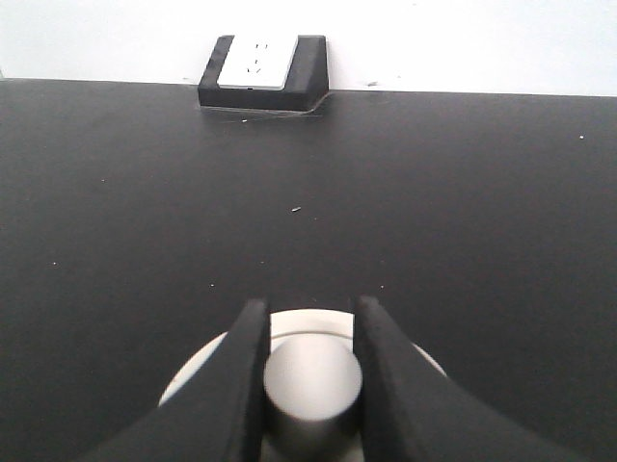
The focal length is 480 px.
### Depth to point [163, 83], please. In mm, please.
719mm

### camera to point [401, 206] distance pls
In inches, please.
14.7in

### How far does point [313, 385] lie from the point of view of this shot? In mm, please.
96mm

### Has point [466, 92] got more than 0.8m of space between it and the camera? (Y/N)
N

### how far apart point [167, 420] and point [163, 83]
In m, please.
0.714m

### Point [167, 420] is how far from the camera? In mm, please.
72mm

